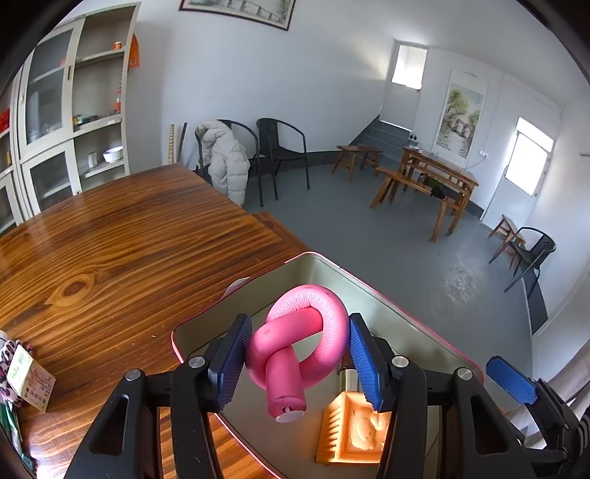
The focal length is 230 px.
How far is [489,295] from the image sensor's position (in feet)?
5.160

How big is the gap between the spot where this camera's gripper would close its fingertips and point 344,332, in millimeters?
34

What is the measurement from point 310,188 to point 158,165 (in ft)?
5.335

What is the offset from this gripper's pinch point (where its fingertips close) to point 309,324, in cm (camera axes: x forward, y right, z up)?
(-2.2, 0.5, 0.3)

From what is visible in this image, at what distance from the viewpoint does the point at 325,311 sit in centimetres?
11.2

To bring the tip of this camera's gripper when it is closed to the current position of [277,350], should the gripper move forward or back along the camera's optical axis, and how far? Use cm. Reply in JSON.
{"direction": "back", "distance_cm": 3.2}

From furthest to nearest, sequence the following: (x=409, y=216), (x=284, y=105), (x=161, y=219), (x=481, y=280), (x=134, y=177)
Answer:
(x=409, y=216) → (x=284, y=105) → (x=481, y=280) → (x=134, y=177) → (x=161, y=219)

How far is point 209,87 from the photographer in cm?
146.7

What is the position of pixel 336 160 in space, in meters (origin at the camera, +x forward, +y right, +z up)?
(3.083, 0.553, 1.441)

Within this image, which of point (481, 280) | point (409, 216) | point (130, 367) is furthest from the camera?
point (409, 216)

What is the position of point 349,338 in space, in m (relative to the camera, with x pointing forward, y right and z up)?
(0.108, 0.025, -0.040)

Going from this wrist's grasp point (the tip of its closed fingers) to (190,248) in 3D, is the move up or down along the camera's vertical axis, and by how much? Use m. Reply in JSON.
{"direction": "up", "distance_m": 0.050}

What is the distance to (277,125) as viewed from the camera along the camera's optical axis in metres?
2.205

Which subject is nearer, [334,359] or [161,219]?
[334,359]

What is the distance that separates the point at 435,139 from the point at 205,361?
14.535 feet

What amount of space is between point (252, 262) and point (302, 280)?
0.279 ft

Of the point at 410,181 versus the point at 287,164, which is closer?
the point at 410,181

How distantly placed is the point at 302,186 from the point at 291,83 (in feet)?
4.134

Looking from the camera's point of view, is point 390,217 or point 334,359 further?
point 390,217

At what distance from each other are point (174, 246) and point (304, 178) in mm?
2587

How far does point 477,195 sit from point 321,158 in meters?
2.782

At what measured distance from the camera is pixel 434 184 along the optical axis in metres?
3.192

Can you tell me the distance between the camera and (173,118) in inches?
56.09

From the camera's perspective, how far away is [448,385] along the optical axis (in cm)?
6.3

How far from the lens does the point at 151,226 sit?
1.137 feet

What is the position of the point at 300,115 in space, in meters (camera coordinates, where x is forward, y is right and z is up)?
(2.400, 0.016, 1.758)

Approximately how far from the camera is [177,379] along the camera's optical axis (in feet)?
0.214
